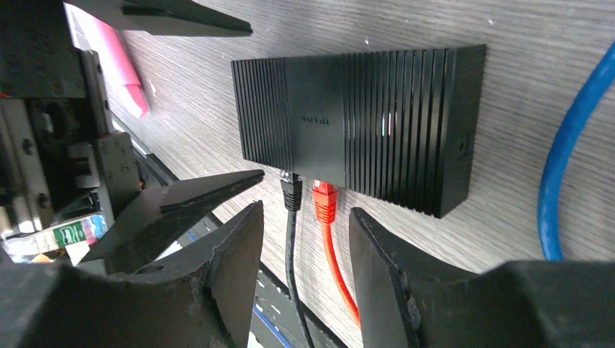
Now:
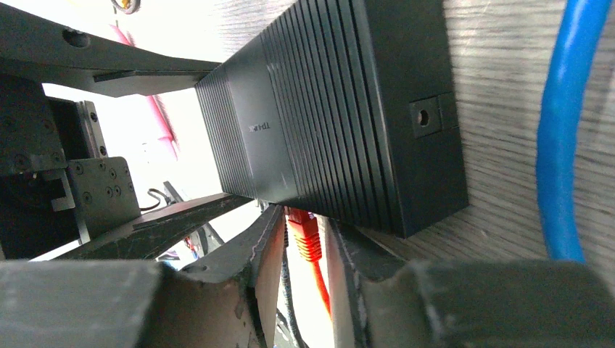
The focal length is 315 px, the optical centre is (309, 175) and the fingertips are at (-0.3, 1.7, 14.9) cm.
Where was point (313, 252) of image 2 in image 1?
[330, 216]
